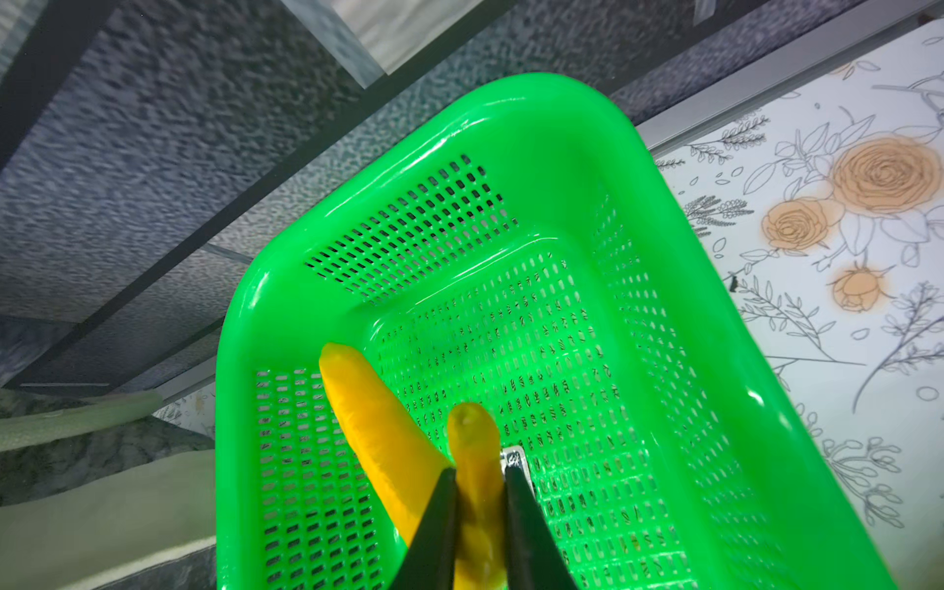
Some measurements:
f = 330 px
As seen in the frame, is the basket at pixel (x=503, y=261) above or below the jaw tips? The basket at pixel (x=503, y=261) appears above the jaw tips in the frame.
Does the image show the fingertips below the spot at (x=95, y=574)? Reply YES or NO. NO.
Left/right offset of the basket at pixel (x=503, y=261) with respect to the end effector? 1.8 cm right, roughly.
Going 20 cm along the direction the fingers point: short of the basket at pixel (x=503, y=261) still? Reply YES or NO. NO.
